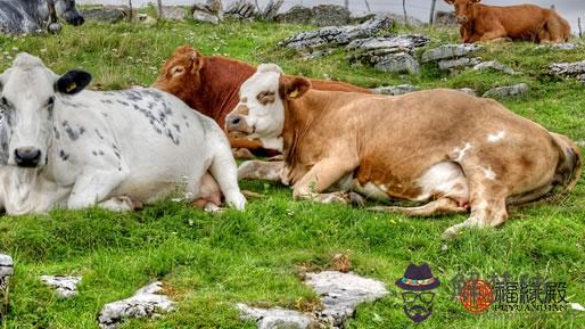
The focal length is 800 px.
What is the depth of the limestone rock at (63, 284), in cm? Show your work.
Endpoints: (40, 280), (81, 281)
Actual size ≈ 32.4 cm
Size in the image = sqrt((81 - 40)^2 + (281 - 280)^2) = 41 px
Depth = focal length * actual size / size in the image = 800 * 32.4 / 41 = 632.2 cm
